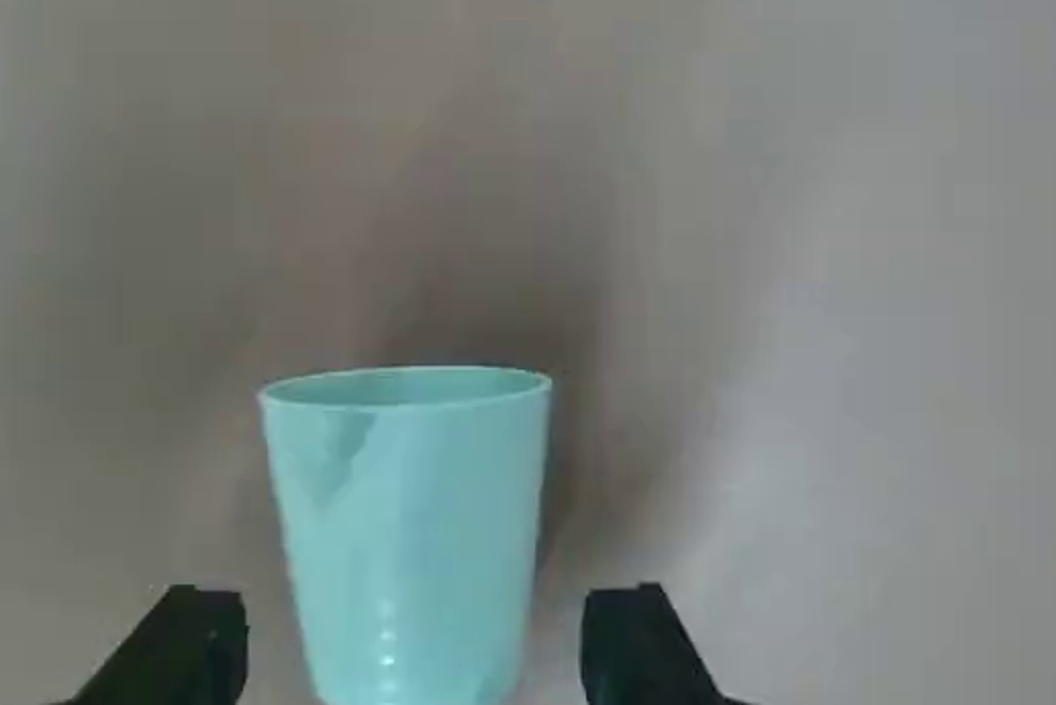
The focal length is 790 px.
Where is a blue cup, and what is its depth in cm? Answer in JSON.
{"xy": [407, 471], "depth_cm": 17.7}
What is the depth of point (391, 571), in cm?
18.2
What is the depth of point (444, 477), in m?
0.178
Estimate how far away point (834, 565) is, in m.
0.225
